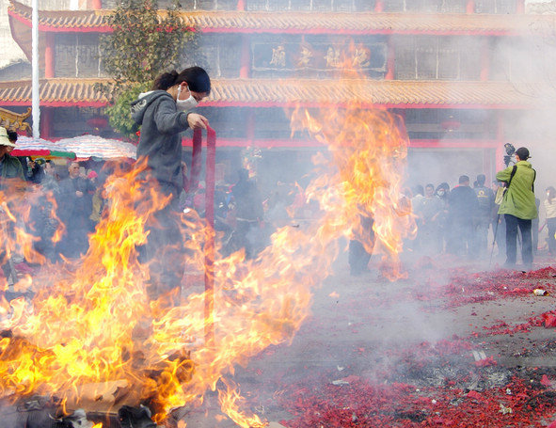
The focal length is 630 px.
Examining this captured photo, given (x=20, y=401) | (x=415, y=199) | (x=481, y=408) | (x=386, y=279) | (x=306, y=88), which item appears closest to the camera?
(x=20, y=401)

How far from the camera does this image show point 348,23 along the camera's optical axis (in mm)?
21995

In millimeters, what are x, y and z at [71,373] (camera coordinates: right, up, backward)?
(-1003, -774, -3156)

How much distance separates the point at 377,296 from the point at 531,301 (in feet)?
5.38

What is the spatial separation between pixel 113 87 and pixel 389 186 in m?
12.6

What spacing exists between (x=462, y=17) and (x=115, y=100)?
1289 cm

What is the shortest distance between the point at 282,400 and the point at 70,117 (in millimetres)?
19586

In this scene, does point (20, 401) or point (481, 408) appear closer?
point (20, 401)

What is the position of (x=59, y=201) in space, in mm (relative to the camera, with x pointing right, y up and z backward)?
(-3142, 182, -9263)

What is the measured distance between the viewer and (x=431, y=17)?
2260cm

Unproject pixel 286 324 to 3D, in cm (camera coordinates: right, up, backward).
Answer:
(7, -89, -511)

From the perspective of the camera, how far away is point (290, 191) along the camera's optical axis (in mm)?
17240

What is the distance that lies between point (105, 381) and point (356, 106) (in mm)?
15921

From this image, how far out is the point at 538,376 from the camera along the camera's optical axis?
4.24 meters

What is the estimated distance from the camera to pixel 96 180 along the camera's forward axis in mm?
10120

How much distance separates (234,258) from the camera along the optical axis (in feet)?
17.3

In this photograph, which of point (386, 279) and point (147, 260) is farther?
point (386, 279)

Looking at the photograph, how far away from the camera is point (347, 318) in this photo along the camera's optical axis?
6056mm

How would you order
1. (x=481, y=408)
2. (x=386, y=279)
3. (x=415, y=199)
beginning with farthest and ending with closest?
(x=415, y=199)
(x=386, y=279)
(x=481, y=408)

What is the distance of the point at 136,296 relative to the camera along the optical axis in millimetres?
4048

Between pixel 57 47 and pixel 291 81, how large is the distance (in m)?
8.23

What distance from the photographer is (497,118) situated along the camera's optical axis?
2172 centimetres

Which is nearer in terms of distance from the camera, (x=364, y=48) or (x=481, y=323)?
(x=481, y=323)
